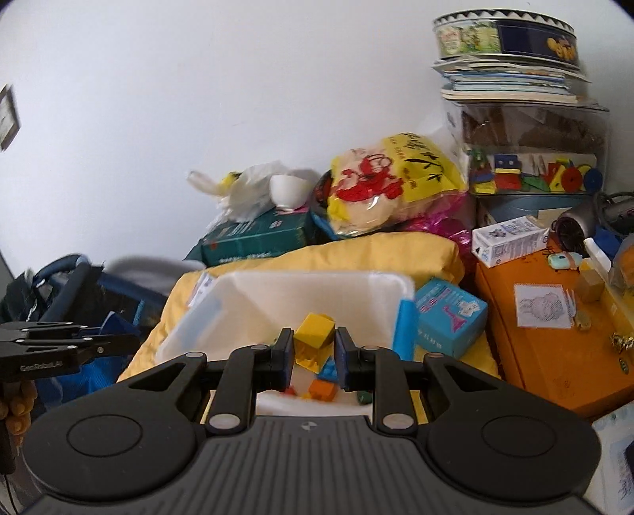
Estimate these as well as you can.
**Question:** camera-to-point (227, 102) minus camera-to-point (394, 25) in centimeters? Return JSON.
**Answer:** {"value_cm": 16.6}

**Question:** camera-to-point (456, 182) minus camera-to-point (522, 309) in centimeters? Return JSON.
**Answer:** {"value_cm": 16.8}

**Question:** camera-to-point (95, 283) minus camera-to-point (511, 128) in centimeters? Return JSON.
**Answer:** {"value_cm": 30.1}

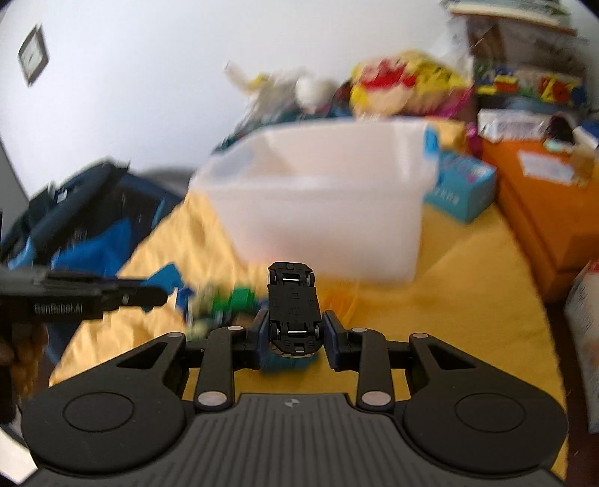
**Question:** camera-to-point (365, 66) minus camera-to-point (247, 144) in centimeters? Return JSON.
**Answer:** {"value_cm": 8.9}

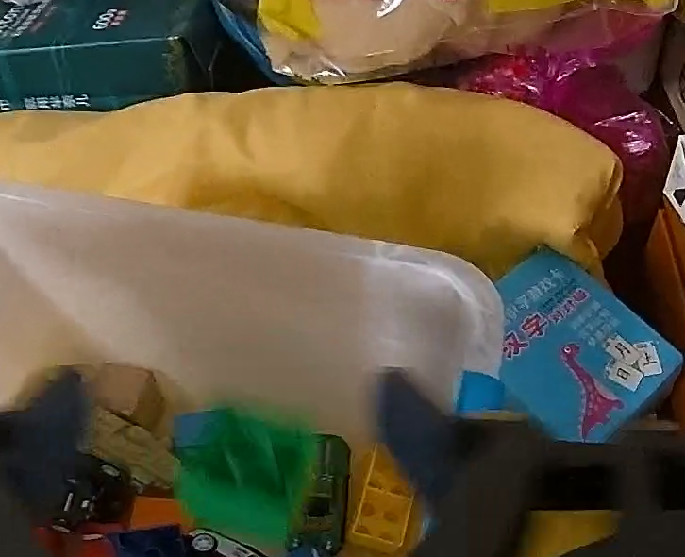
**Question:** camera-to-point (371, 106) minus camera-to-point (557, 183) in centimeters? Return JSON.
**Answer:** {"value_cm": 7.4}

